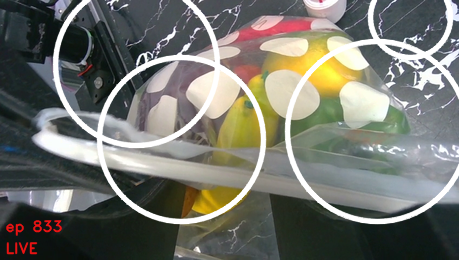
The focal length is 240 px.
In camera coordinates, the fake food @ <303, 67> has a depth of 0.125 metres.
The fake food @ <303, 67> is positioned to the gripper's right.
